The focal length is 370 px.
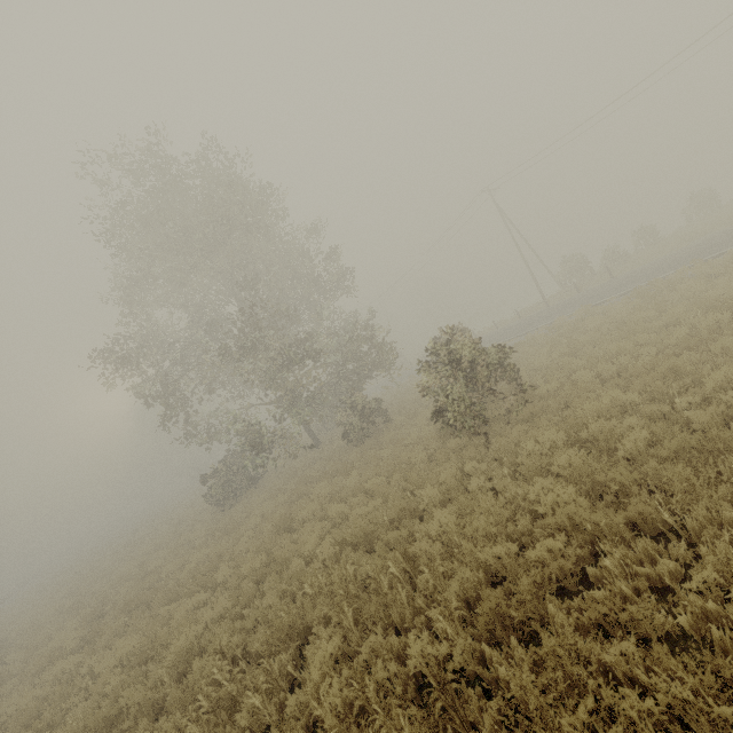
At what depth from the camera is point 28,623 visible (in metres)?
19.8

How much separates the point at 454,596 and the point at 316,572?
3115mm

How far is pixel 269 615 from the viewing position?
23.9 ft

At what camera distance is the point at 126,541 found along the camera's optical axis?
1202 inches

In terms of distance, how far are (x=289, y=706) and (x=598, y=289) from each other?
2622 cm

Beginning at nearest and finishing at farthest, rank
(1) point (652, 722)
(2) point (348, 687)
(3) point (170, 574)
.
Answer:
(1) point (652, 722), (2) point (348, 687), (3) point (170, 574)

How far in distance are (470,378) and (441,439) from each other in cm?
214

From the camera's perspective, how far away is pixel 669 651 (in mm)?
3422

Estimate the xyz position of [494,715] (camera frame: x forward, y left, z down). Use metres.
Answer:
(3.52, -1.23, 3.35)

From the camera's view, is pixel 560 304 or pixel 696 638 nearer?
pixel 696 638

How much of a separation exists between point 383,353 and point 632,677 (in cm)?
1852

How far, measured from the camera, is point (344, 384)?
21.3 metres

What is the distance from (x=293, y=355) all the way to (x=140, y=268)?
1047 cm

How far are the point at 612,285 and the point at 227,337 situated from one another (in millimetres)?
23224

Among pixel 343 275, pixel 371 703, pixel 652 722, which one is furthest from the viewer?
pixel 343 275

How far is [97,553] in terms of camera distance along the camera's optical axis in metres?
32.7

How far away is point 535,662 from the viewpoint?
12.9ft

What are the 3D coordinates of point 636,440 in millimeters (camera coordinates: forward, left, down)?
(5930, -4364, 1195)

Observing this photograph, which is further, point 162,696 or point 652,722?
point 162,696

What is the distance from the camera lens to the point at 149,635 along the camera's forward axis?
951 centimetres

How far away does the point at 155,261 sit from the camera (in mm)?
20406

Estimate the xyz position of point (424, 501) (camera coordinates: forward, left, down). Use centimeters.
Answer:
(888, -140, 326)
